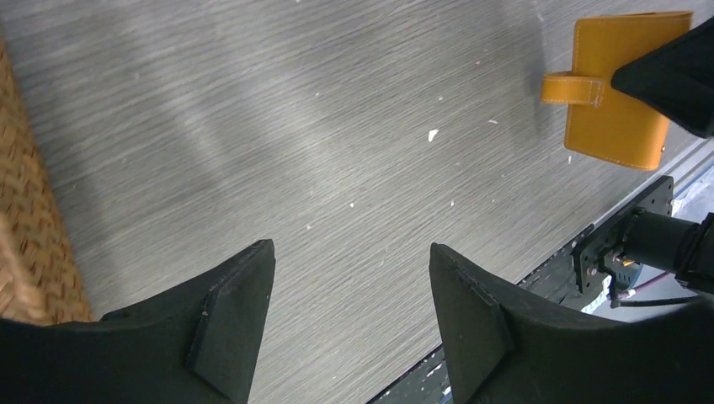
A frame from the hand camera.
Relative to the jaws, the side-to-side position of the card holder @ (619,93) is 19 cm to the right.
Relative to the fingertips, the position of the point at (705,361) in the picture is lower.
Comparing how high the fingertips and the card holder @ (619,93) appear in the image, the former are lower.
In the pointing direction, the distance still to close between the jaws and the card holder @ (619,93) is 15 cm.
